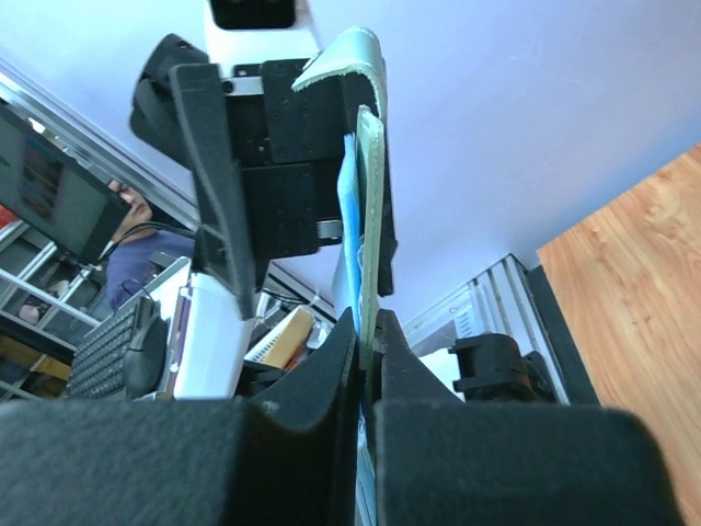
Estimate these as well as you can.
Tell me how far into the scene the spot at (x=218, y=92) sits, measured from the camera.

0.218 meters

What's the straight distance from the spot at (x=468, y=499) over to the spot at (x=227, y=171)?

0.197 meters

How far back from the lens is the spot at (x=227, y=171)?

0.208 meters

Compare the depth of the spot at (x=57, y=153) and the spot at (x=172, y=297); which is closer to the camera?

the spot at (x=57, y=153)

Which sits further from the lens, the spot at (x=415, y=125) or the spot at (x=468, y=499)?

the spot at (x=415, y=125)

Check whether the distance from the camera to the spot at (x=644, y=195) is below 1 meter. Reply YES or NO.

YES

